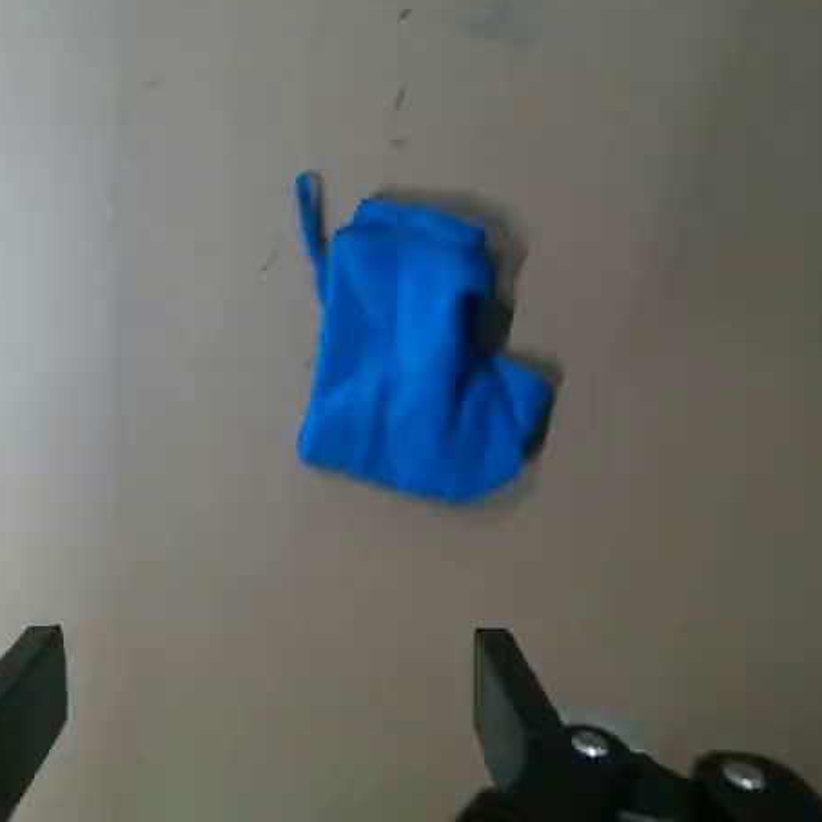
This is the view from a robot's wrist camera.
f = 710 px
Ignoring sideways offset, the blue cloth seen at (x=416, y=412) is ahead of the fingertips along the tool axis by 0.208 metres.
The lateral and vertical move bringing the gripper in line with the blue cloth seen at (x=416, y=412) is 0.061 metres right and 0.019 metres up.
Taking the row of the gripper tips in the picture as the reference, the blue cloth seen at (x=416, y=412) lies above it.
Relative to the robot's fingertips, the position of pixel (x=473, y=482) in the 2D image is higher.
